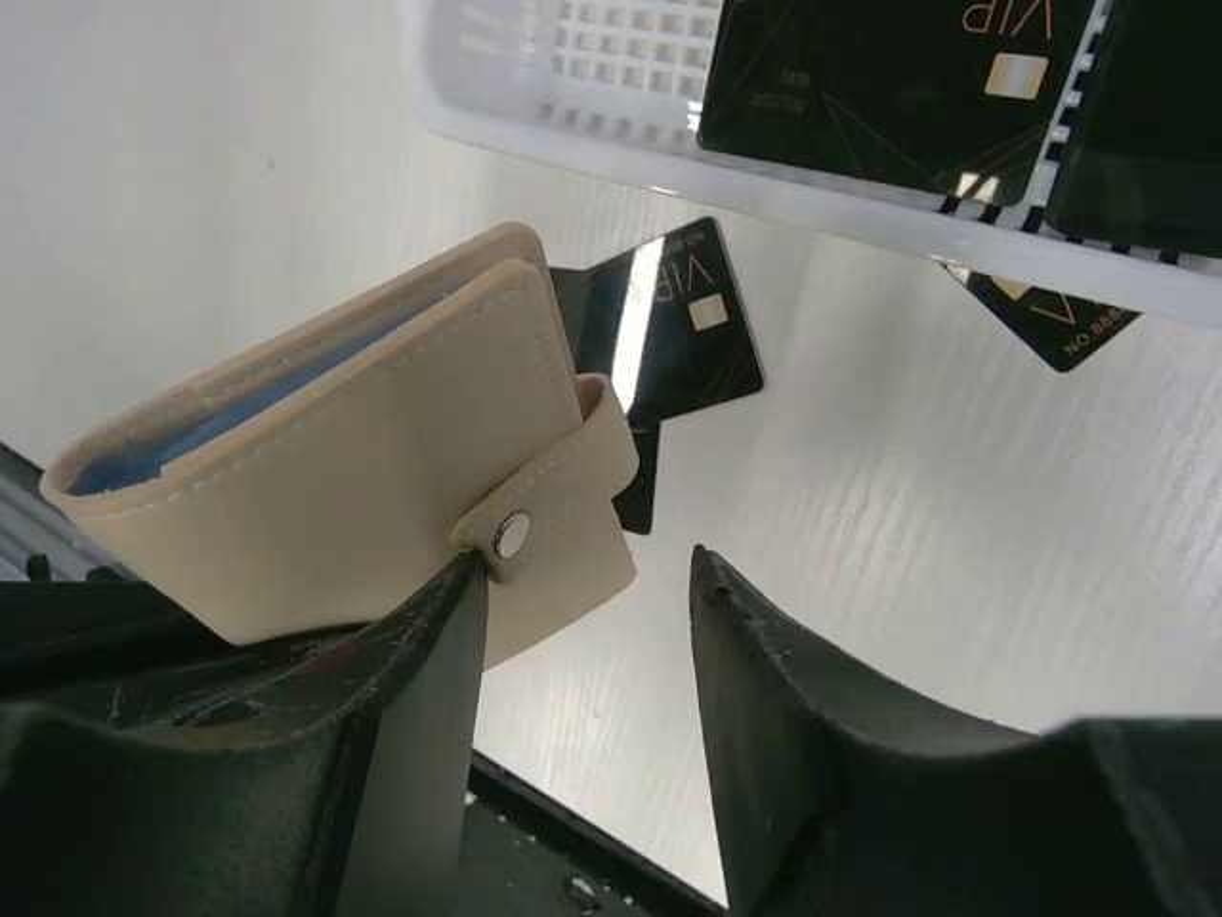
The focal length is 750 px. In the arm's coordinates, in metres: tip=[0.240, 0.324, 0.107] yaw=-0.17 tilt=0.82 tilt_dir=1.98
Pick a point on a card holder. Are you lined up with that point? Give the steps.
Card holder: pixel (294, 488)
Spot straight below the gripper: (618, 551)
Gap right in the picture ≈ -0.017 m
Gap up in the picture ≈ 0.026 m
Picture right, in the arm's axes = (cos(yaw), sin(yaw)) = (cos(-0.17), sin(-0.17)) = (0.986, -0.169)
Picture up, in the arm's axes = (-sin(yaw), cos(yaw)) = (0.169, 0.986)
Move = gap right × picture right + gap up × picture up = -0.017 × (0.986, -0.169) + 0.026 × (0.169, 0.986) = (-0.012, 0.029) m
Target = tip + move = (0.240, 0.324) + (-0.012, 0.029) = (0.228, 0.353) m
Distance to move = √((-0.012)² + 0.029²) = 0.031 m
Lined up (within 0.02 m)? 0.031 ≥ 0.02, so no
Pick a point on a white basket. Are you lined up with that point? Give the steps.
White basket: pixel (575, 85)
Spot straight below the gripper: (618, 551)
Gap right in the picture ≈ -0.060 m
Gap up in the picture ≈ 0.117 m
Picture right, in the arm's axes = (cos(yaw), sin(yaw)) = (cos(-0.17), sin(-0.17)) = (0.986, -0.169)
Picture up, in the arm's axes = (-sin(yaw), cos(yaw)) = (0.169, 0.986)
Move = gap right × picture right + gap up × picture up = -0.060 × (0.986, -0.169) + 0.117 × (0.169, 0.986) = (-0.039, 0.126) m
Target = tip + move = (0.240, 0.324) + (-0.039, 0.126) = (0.201, 0.450) m
Distance to move = √((-0.039)² + 0.126²) = 0.132 m
Lined up (within 0.02 m)? 0.132 ≥ 0.02, so no
